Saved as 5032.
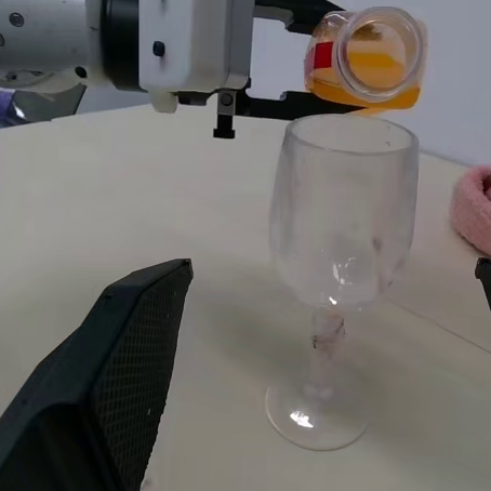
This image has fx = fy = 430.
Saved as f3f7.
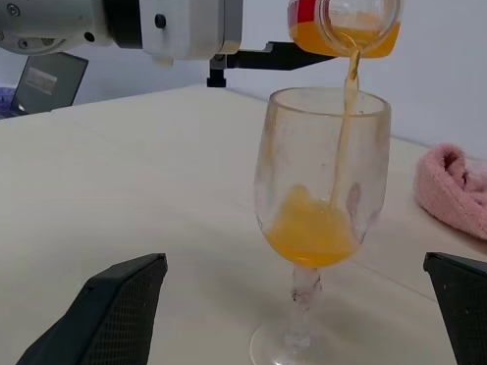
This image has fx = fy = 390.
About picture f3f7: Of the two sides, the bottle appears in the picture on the right.
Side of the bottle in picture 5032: right.
